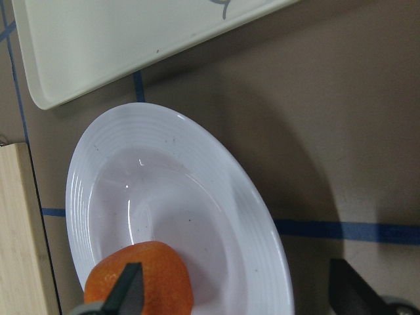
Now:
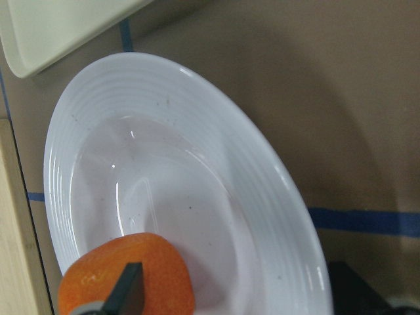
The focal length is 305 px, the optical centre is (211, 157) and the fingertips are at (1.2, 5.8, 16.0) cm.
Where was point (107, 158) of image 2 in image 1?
[121, 180]
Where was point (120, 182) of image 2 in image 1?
[131, 200]
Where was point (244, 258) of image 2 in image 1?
[232, 260]
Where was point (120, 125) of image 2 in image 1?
[133, 154]
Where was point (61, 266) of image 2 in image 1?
[78, 271]
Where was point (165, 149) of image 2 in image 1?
[169, 173]
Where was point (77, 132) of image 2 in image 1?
[97, 159]
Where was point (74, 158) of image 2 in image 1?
[93, 180]
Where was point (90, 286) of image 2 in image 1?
[112, 282]
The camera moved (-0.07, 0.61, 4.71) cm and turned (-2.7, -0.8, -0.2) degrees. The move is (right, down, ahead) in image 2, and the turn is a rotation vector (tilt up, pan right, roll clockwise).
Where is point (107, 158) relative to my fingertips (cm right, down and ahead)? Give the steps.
Match in image 1: (121, 180)
Lens distortion: small
Without the rotation = (121, 180) rotated by (2.7, 0.8, 0.2) degrees = (126, 165)
Parallax in x = 126 - 107 = 19 px
Pixels from centre = 126 - 211 = -85 px
Depth = (focal length · move right - pixels from centre · move ahead) / parallax = (305 · (-0.07) - (-85) · 4.71) / 19 = (-21.35 - (-400.35)) / 19 = 379 / 19 = 19.9 cm
Right of the camera = (x - centre x) · depth / focal length = (107 - 211) · 19.9 / 305 = -6.8 cm
Down from the camera = (y - centre y) · depth / focal length = (158 - 157) · 19.9 / 305 = 0.1 cm
Offset = (right, down, depth) - fingertips = (-6.8, 0.1, 19.9) - (1.2, 5.8, 16.0) = (-8.0, -5.7, 3.9) cm
Would the fingertips close on that exact spot? no
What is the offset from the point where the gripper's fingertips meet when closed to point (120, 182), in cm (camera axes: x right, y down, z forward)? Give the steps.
Match in image 1: (131, 200)
Lens distortion: small
Without the rotation = (131, 200) rotated by (2.7, 0.8, 0.2) degrees = (136, 185)
Parallax in x = 136 - 120 = 16 px
Pixels from centre = 136 - 211 = -75 px
Depth = (focal length · move right - pixels from centre · move ahead) / parallax = (305 · (-0.07) - (-75) · 4.71) / 16 = (-21.35 - (-353.25)) / 16 = 331.9 / 16 = 20.7 cm
Right of the camera = (x - centre x) · depth / focal length = (120 - 211) · 20.7 / 305 = -6.2 cm
Down from the camera = (y - centre y) · depth / focal length = (182 - 157) · 20.7 / 305 = 1.7 cm
Offset = (right, down, depth) - fingertips = (-6.2, 1.7, 20.7) - (1.2, 5.8, 16.0) = (-7.4, -4.1, 4.7) cm
Would the fingertips close on that exact spot? no
